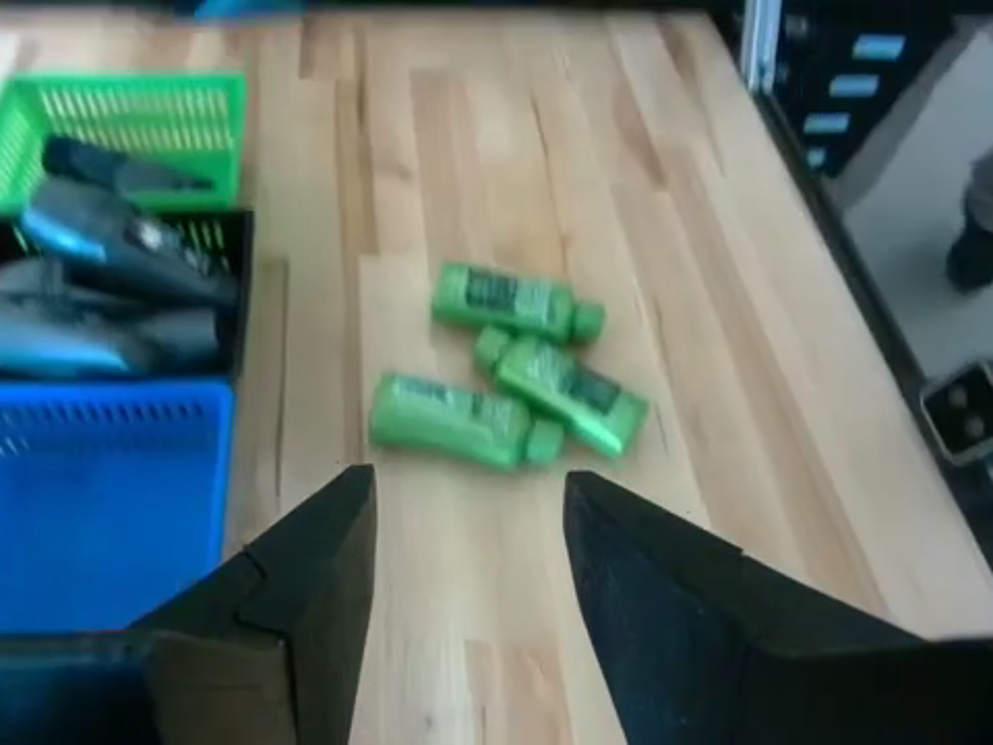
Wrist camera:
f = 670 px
How far away is the green bottles located at (514, 385) from the hand's fingertips? Roughly is fine. Write numbers in words. Answer: Twenty-six centimetres.
